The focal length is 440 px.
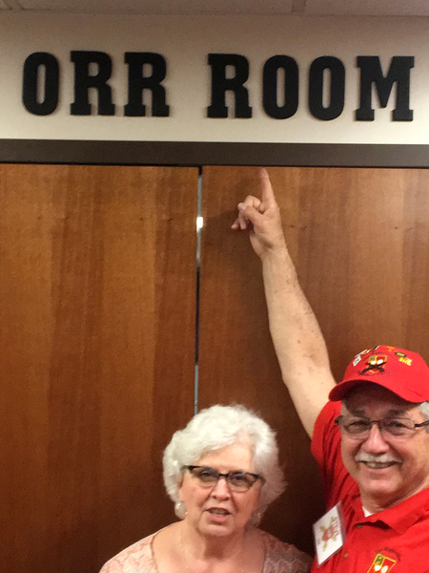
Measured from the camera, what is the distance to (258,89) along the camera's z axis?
1.57 metres

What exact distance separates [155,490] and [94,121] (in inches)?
51.7

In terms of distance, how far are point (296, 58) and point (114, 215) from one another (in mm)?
859

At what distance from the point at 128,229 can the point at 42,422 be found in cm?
74

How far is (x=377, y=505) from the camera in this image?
1.06m

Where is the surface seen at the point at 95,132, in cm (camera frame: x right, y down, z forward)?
(-42, -55, 156)

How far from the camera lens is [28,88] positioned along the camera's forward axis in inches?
61.1

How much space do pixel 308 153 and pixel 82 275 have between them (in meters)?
0.91

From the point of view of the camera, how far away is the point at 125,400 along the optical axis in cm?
153

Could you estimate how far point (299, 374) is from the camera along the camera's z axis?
1.43m

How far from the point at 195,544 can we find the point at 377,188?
4.16 ft

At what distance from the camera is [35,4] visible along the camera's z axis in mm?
1526

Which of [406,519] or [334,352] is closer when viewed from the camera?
[406,519]

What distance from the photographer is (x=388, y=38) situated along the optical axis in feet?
5.13

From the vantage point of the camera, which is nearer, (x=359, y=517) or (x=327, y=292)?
(x=359, y=517)

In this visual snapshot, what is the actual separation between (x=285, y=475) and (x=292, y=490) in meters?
0.06

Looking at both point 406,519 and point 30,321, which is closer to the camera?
point 406,519

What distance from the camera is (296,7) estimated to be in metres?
1.52

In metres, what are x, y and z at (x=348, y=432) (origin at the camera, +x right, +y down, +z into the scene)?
(0.33, 0.36, 1.08)

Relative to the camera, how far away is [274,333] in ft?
4.85

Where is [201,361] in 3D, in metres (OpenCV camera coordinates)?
(-0.05, 0.26, 1.54)
